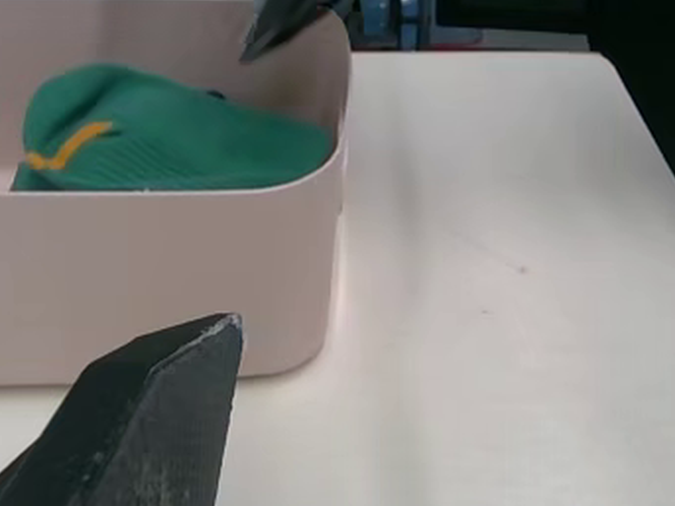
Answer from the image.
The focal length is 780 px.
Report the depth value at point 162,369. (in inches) Approximately 3.0 in.
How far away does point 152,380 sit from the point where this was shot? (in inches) It's 2.9 in away.
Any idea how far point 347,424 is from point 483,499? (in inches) About 2.4 in apart.
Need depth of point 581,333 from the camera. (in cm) Looks like 33.3 cm.
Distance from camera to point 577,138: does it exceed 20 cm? Yes.
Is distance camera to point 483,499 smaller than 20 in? Yes.
